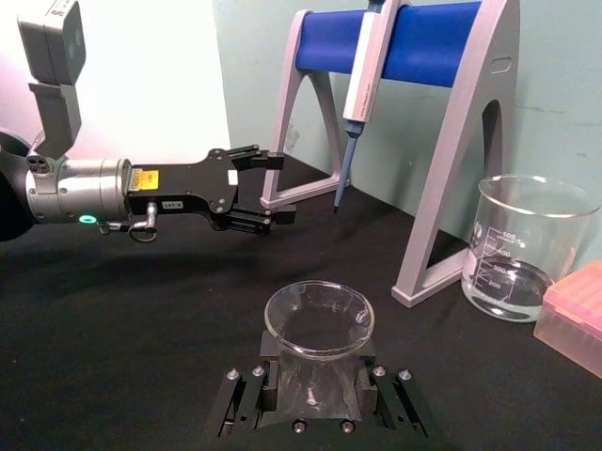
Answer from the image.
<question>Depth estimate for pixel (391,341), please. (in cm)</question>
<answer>33.3 cm.</answer>
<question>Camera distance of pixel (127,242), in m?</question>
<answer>0.501 m.</answer>
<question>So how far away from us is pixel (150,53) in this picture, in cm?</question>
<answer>91.4 cm.</answer>
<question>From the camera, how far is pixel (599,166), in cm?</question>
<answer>33.4 cm.</answer>
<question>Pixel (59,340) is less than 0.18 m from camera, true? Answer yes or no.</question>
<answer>No.</answer>
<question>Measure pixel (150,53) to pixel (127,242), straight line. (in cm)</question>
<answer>62.8 cm.</answer>
